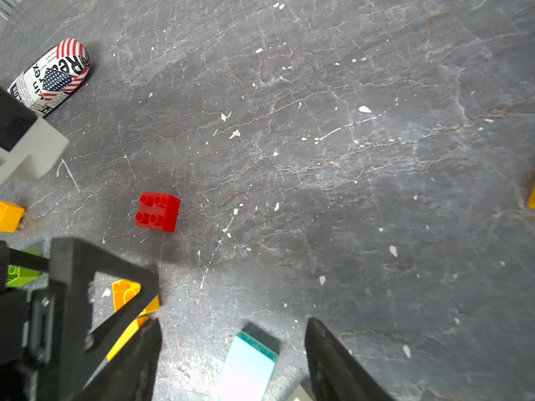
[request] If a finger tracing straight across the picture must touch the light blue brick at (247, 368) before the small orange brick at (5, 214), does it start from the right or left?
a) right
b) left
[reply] a)
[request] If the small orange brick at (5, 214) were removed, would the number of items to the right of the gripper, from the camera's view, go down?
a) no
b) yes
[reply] a)
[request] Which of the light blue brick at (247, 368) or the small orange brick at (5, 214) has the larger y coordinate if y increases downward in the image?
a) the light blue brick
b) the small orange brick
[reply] a)
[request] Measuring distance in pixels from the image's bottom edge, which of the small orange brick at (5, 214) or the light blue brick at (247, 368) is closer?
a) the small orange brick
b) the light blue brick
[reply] b)
